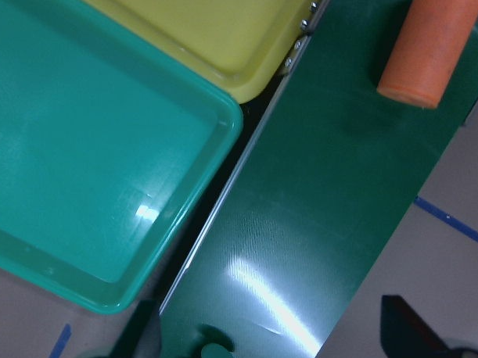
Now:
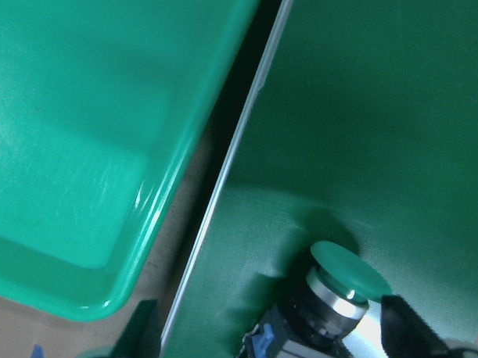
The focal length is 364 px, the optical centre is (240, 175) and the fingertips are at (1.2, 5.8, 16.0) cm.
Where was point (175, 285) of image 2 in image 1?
[159, 298]
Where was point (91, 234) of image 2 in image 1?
[112, 262]
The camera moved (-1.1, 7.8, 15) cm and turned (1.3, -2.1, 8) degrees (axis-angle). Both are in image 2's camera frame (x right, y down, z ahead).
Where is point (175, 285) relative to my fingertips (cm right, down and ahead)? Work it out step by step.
In image 1: (159, 298)
Lens distortion: small
Corrected for the turn = (159, 298) rotated by (-1.3, 2.1, -8) degrees = (191, 316)
Parallax in y = 316 - 285 = 31 px
Pixels from centre = 316 - 175 = 141 px
Depth = (focal length × move down - pixels from centre × move ahead) / parallax = (364 × 7.8 - 141 × 15) / 31 = (2839.2 - 2115) / 31 = 724.2 / 31 = 23.4 cm
Right of the camera = (x - centre x) × depth / focal length = (175 - 240) × 23.4 / 364 = -4.2 cm
Down from the camera = (y - centre y) × depth / focal length = (285 - 175) × 23.4 / 364 = 7.1 cm
From the fingertips = (right, down, depth) - fingertips = (-4.2, 7.1, 23.4) - (1.2, 5.8, 16.0) = (-5.4, 1.3, 7.4) cm
Between the fingers? no
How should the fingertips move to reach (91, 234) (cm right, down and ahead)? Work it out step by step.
In image 1: (112, 262)
Lens distortion: small
Corrected for the turn = (112, 262) rotated by (-1.3, 2.1, -8) degrees = (140, 286)
Parallax in y = 286 - 234 = 52 px
Pixels from centre = 286 - 175 = 111 px
Depth = (focal length × move down - pixels from centre × move ahead) / parallax = (364 × 7.8 - 111 × 15) / 52 = (2839.2 - 1665) / 52 = 1174.2 / 52 = 22.6 cm
Right of the camera = (x - centre x) × depth / focal length = (91 - 240) × 22.6 / 364 = -9.3 cm
Down from the camera = (y - centre y) × depth / focal length = (234 - 175) × 22.6 / 364 = 3.7 cm
From the fingertips = (right, down, depth) - fingertips = (-9.3, 3.7, 22.6) - (1.2, 5.8, 16.0) = (-10.5, -2.1, 6.6) cm
Between the fingers? no
